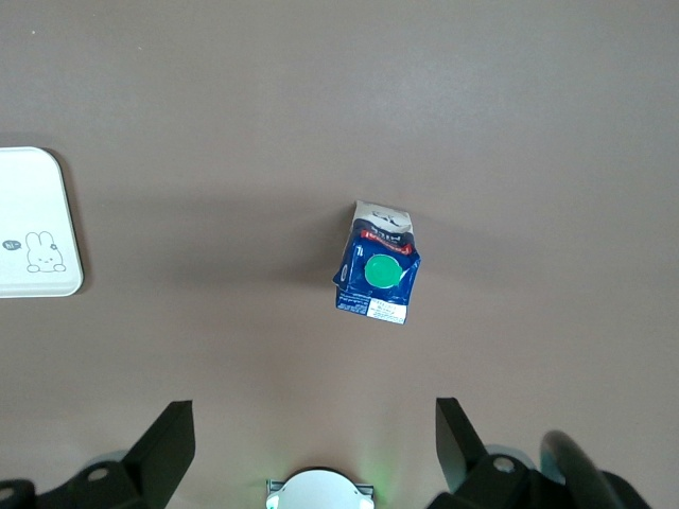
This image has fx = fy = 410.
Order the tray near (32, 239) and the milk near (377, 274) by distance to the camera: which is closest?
The nearer one is the milk.
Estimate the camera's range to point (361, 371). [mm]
The camera is 654 mm from point (361, 371).
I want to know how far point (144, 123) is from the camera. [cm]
Its depth is about 55.8 cm.
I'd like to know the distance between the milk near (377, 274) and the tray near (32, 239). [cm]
Roughly 53.6 cm in a straight line.
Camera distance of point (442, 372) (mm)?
650 mm, roughly.
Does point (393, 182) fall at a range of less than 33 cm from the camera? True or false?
False.
